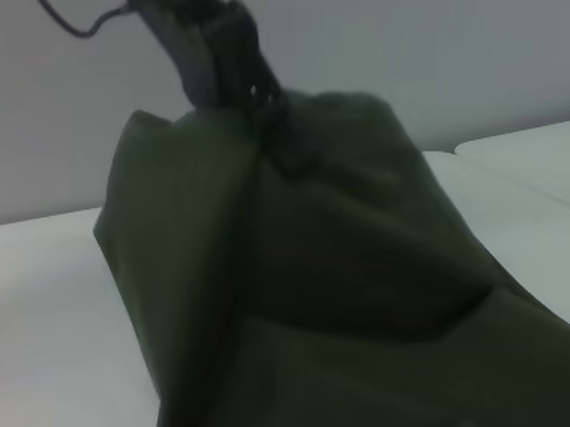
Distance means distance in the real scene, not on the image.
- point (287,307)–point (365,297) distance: 4.2 centimeters
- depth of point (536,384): 42.2 centimeters
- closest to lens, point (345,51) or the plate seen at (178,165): no plate in view
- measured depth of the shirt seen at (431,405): 41.3 centimeters
